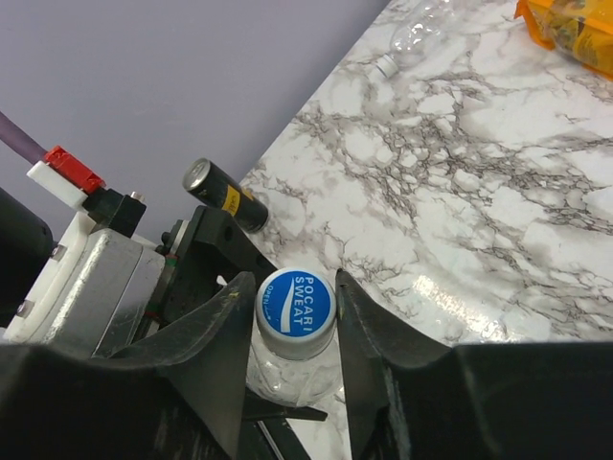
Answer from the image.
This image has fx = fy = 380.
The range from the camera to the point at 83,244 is 13 cm.
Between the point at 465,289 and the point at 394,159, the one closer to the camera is the point at 465,289.
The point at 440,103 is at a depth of 54 cm.
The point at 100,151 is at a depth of 60 cm.
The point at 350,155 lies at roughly 60 cm from the camera.
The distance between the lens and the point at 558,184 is 40 cm.
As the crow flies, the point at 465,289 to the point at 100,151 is 57 cm.
